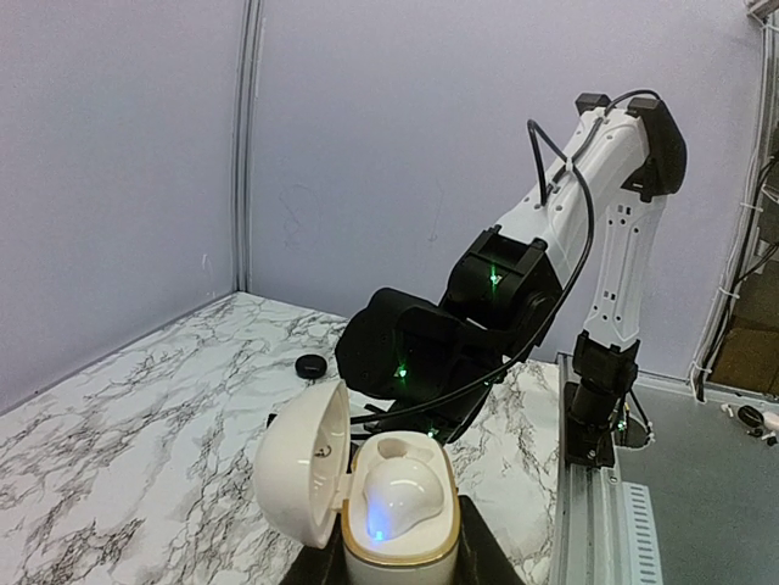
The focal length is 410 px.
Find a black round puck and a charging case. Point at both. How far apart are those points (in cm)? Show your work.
Black round puck: pixel (309, 366), depth ≈ 60.2 cm
Charging case: pixel (304, 482), depth ≈ 6.1 cm
Gap across the image ≈ 13.5 cm
Depth gap = 60.2 - 6.1 = 54.1 cm
Total distance = sqrt(gap across the image^2 + depth gap^2) = sqrt(13.5^2 + 54.1^2) = 55.8 cm
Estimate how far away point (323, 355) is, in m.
0.671
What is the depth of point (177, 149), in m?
0.675
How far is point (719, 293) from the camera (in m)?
0.589
